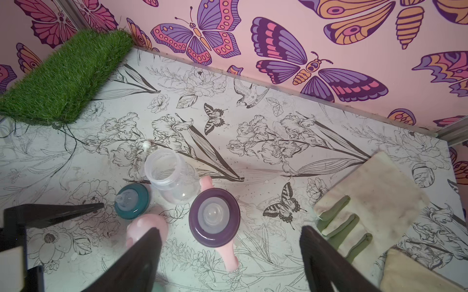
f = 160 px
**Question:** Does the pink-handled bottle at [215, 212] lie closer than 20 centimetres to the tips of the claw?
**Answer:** Yes

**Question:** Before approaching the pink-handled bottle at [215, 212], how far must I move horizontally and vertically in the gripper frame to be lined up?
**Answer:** Left: 1.9 centimetres, down: 7.5 centimetres

